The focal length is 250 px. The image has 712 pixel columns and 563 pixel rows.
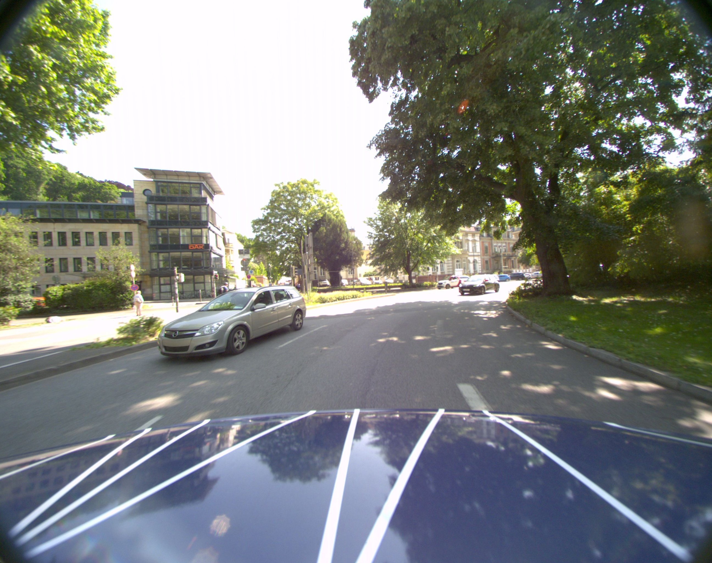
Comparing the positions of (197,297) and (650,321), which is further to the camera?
(197,297)

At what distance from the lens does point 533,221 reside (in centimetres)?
1131

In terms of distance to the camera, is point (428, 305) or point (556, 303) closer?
point (556, 303)

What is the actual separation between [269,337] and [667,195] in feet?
42.8

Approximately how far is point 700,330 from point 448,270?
173 feet

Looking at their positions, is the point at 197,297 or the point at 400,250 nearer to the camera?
the point at 400,250

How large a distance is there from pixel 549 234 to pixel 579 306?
3.07 meters

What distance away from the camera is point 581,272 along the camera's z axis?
50.0 ft

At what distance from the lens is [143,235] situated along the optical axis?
1367 inches

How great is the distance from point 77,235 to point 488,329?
50921mm

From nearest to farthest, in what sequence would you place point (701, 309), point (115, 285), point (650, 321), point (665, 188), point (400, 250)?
point (650, 321) → point (701, 309) → point (665, 188) → point (115, 285) → point (400, 250)

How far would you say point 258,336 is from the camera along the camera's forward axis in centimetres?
622

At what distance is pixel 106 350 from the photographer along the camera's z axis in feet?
21.3

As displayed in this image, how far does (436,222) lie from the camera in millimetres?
17056

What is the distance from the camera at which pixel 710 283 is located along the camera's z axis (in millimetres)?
9867

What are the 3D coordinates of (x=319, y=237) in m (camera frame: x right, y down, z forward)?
(-5.56, -6.99, 37.11)

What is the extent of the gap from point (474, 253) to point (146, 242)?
63.2 m

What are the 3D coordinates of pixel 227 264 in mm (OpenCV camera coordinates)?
(-30215, -4681, 58225)

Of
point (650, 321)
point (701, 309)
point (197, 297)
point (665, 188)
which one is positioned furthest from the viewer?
point (197, 297)

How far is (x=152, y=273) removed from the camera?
33.7m

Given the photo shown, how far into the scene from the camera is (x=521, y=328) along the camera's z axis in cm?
787

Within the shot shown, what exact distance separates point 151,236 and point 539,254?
44.0 m

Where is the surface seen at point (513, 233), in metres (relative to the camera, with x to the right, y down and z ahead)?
(42.03, -13.63, 67.47)
